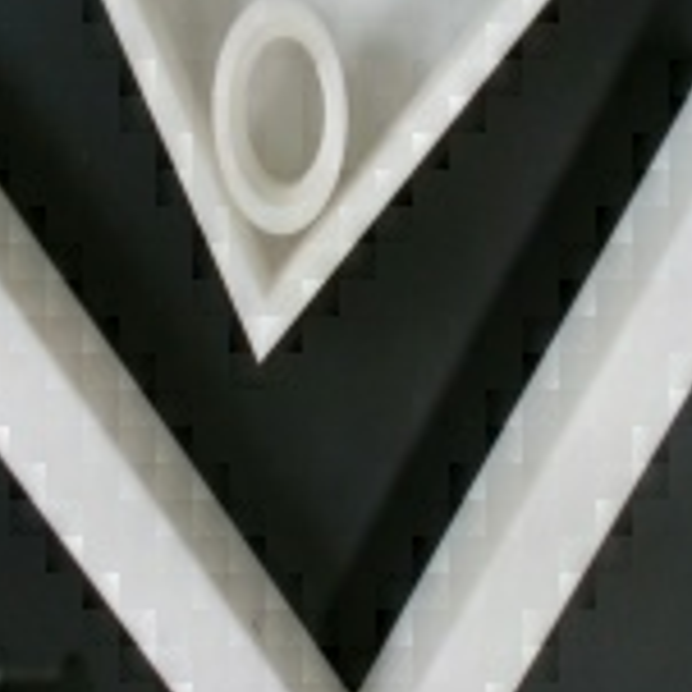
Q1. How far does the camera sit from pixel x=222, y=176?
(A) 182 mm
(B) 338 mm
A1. (A) 182 mm

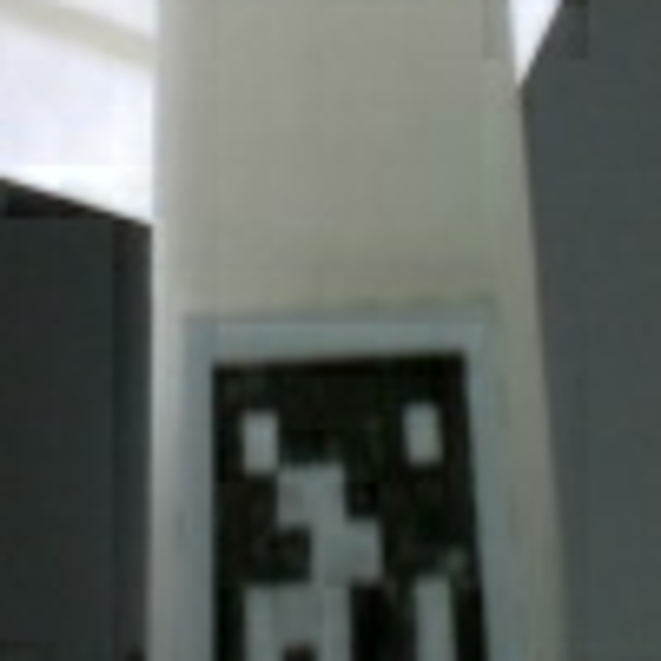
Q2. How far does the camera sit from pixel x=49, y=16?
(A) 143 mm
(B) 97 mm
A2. (A) 143 mm

